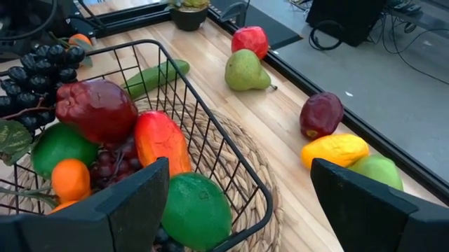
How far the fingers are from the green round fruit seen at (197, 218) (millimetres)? 124 mm
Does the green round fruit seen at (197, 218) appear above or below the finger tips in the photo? below
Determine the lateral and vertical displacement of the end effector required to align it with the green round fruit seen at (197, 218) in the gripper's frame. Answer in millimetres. 34 mm left, 96 mm down
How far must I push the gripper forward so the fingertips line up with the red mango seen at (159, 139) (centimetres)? 15.0 cm
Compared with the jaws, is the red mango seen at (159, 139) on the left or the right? left
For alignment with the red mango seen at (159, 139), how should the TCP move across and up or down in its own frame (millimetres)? 86 mm left, 53 mm down
